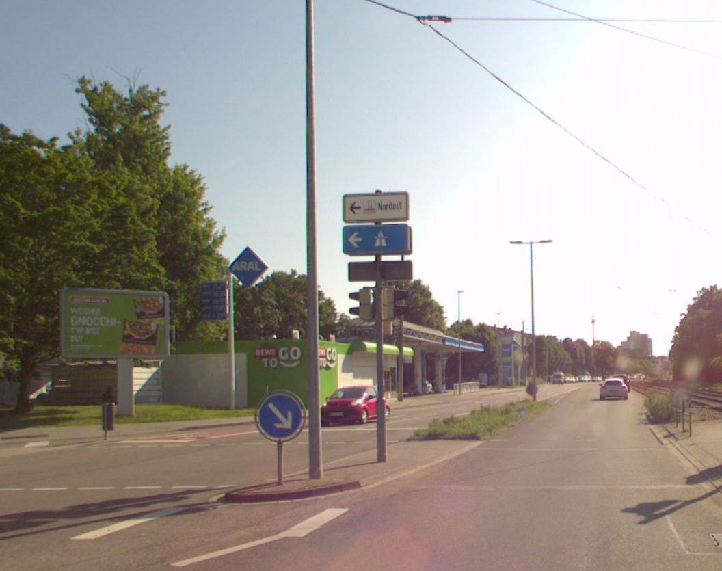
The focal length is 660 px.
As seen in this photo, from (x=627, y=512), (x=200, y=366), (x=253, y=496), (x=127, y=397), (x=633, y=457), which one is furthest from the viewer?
(x=200, y=366)

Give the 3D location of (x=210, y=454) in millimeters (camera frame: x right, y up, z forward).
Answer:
(-2963, -3580, 15210)

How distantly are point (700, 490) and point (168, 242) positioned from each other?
5203cm

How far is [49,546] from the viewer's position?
6868 mm

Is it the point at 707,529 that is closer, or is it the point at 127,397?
the point at 707,529

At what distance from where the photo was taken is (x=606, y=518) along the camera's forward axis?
6307mm

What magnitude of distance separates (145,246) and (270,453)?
21054mm

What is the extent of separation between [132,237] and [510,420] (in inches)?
756

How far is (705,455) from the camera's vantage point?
10577mm

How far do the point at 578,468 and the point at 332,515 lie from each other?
14.7ft

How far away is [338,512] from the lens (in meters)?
7.66

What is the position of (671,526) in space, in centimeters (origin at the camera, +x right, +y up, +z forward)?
(296, -228, 570)

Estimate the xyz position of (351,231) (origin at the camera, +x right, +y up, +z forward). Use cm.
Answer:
(-3, 92, 1255)

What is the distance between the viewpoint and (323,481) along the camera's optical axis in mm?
9295

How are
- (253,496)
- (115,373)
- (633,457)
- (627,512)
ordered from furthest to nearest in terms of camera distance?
(115,373) → (633,457) → (253,496) → (627,512)

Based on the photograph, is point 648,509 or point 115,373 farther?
point 115,373

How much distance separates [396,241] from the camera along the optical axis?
12.2 m

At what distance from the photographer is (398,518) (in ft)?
23.1

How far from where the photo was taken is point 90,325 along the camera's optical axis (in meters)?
31.8

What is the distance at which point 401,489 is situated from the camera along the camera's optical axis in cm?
902

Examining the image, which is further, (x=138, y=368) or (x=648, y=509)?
(x=138, y=368)

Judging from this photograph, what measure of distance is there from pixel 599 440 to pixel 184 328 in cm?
4424

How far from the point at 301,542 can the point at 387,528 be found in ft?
2.69
